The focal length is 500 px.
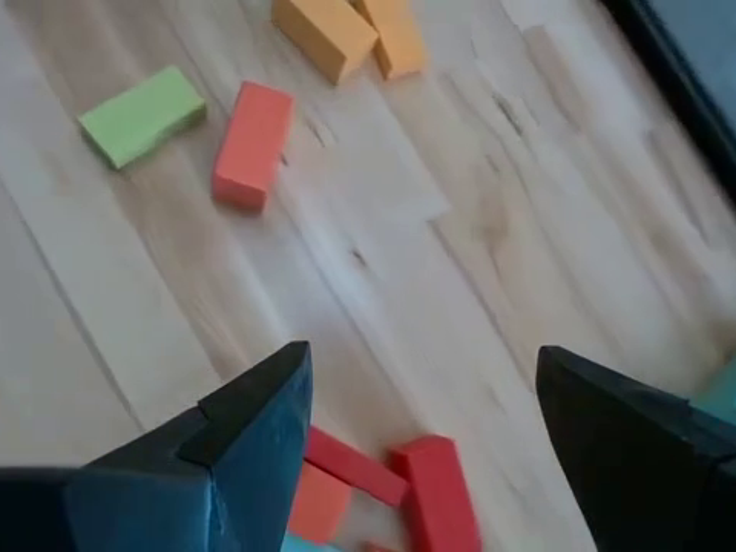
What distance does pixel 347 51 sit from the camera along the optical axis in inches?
11.75

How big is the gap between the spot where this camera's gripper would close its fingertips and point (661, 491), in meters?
0.051

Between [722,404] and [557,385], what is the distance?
11.22 inches

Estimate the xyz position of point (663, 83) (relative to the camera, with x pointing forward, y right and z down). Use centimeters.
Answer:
(39.7, 24.1, -15.7)

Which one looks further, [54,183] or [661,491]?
[54,183]

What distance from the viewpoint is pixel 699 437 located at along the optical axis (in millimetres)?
63

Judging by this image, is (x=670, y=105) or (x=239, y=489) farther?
(x=670, y=105)

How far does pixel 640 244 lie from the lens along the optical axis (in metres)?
0.359

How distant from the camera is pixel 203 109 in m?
0.287

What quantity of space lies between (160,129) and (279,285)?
10.7cm

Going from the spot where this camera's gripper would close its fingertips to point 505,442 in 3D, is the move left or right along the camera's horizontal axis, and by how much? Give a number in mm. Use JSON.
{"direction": "right", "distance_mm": 69}

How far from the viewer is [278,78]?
314 mm

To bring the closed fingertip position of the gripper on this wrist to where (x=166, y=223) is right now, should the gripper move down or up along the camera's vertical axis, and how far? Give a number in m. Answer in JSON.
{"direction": "up", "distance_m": 0.048}

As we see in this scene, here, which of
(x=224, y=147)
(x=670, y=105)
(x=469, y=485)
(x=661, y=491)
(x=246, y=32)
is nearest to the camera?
(x=661, y=491)

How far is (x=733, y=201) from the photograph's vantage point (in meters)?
0.391

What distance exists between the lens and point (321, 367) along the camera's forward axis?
0.281 m

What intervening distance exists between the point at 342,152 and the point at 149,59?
0.125m

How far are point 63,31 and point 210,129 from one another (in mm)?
97

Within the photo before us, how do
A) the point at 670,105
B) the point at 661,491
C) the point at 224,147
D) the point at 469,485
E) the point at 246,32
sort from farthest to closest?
the point at 670,105
the point at 246,32
the point at 469,485
the point at 224,147
the point at 661,491

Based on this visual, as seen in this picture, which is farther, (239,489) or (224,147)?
(224,147)

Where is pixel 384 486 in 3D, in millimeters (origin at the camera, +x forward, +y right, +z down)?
(246, 8, 105)

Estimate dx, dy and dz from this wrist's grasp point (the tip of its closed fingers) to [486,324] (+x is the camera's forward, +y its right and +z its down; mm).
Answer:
(204, 61, 11)

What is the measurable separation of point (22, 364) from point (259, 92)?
0.601 ft

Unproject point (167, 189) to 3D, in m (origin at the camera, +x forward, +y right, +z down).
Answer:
(0.282, -0.112, -0.048)

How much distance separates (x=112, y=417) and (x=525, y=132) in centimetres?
31.4

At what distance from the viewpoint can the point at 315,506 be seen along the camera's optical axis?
0.236m

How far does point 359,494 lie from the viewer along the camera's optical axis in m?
0.270
